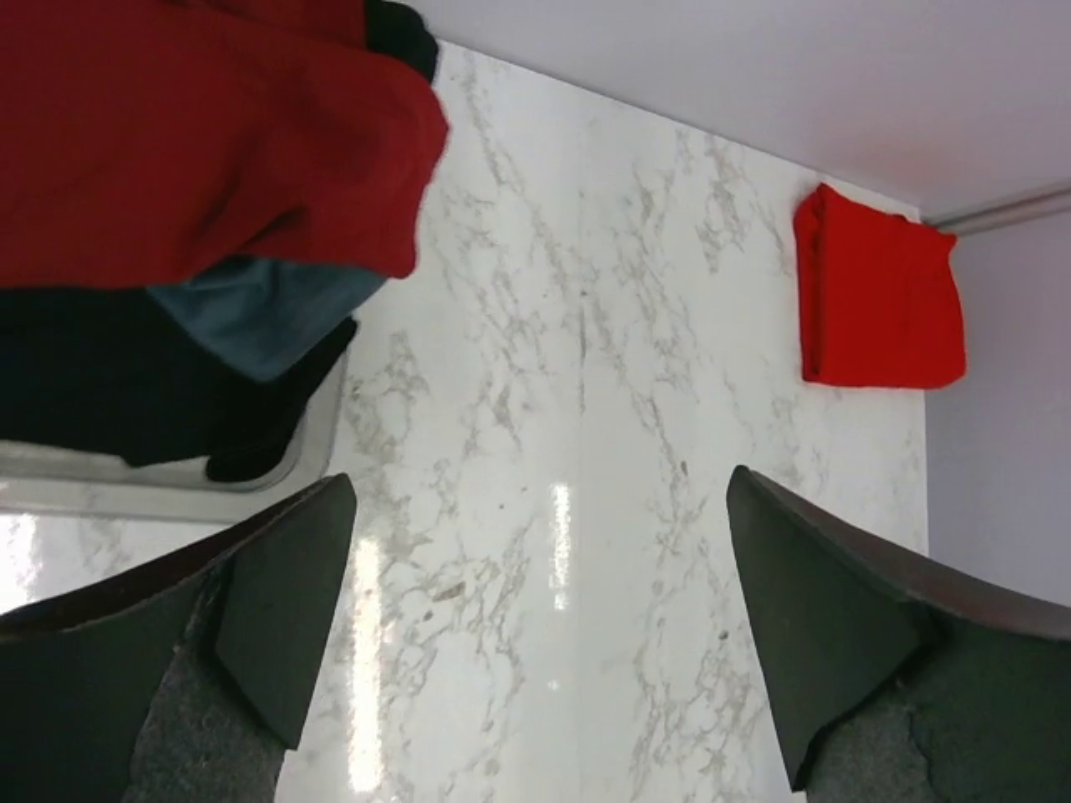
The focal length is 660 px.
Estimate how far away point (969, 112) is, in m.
0.58
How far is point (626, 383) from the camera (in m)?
0.56
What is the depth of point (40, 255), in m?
0.28
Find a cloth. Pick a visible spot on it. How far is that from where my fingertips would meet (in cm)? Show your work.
Where the fingertips would meet: pixel (537, 486), depth ≈ 14.9 cm
Cloth: pixel (879, 300), depth ≈ 71.1 cm
Forward = object depth - fingertip depth = 71.1 - 14.9 = 56.2 cm
Right of the fingertips ≈ 36.6 cm
Down from the fingertips ≈ -13.2 cm
Straight-line distance = √(forward² + right² + down²) = √(56.2² + 36.6² + (-13.2)²) = 68.4 cm
